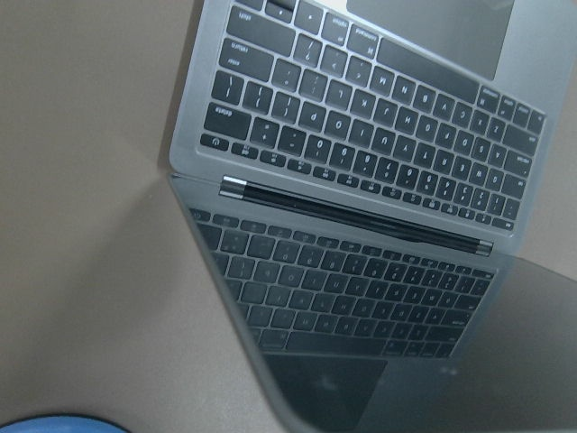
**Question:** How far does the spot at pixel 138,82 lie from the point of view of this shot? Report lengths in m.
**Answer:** 0.235 metres.

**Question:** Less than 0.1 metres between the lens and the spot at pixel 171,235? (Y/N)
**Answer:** N.

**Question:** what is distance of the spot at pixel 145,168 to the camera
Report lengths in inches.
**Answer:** 9.6 inches.

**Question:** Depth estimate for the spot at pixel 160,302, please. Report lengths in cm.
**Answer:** 26.0 centimetres.

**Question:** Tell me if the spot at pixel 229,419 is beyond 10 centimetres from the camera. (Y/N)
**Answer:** Y.

